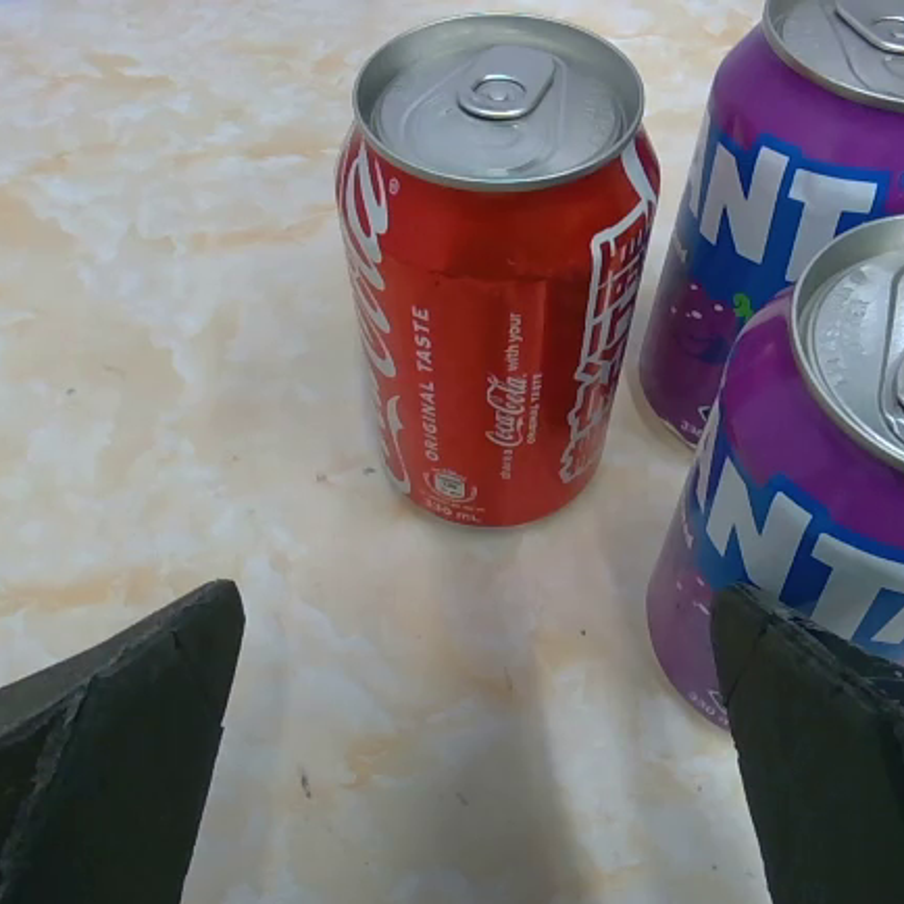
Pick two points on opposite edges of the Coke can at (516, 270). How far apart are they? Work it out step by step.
Actual span ≈ 5.9 cm
Endpoints: (350, 270), (640, 270)
Span in the image = 640 - 350 = 290 px
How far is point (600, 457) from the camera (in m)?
0.246
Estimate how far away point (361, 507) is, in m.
0.239
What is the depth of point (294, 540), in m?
0.233
